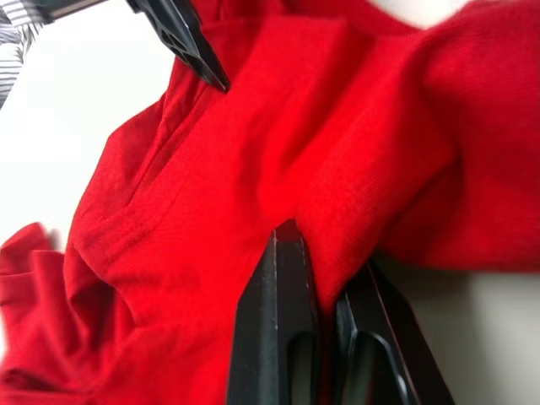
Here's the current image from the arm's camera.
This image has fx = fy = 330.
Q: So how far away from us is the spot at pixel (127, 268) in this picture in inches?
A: 4.8 inches
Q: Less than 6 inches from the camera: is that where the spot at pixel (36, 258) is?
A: nope
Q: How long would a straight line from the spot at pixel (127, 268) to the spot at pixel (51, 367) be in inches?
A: 2.8 inches
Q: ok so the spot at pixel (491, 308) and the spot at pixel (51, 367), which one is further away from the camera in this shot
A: the spot at pixel (51, 367)
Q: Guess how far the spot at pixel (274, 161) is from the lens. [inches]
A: 4.3 inches
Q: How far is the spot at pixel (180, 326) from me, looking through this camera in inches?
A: 4.1 inches
